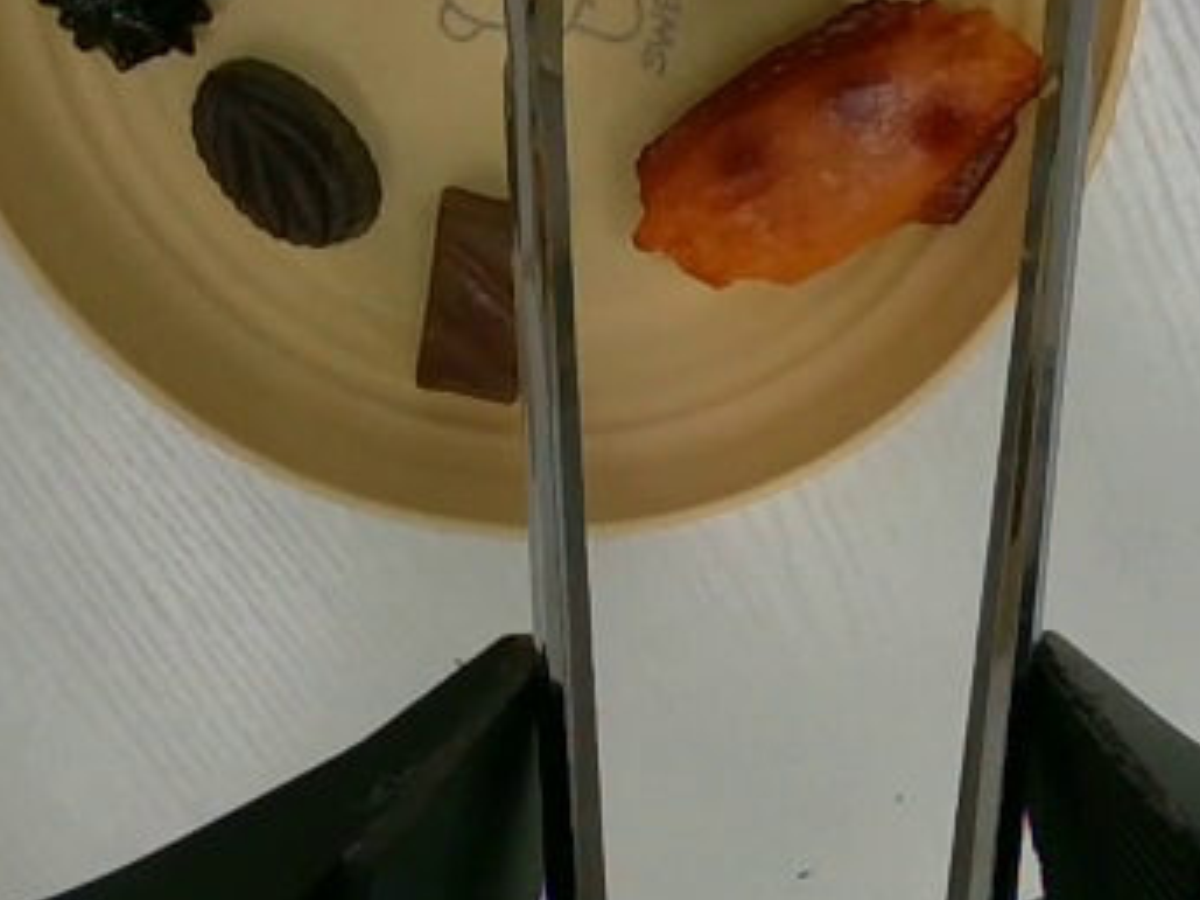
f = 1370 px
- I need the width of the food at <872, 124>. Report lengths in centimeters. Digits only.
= 4
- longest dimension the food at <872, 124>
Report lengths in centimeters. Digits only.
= 7
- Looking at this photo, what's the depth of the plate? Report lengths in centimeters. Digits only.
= 26
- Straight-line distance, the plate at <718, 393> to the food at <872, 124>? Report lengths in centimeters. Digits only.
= 6
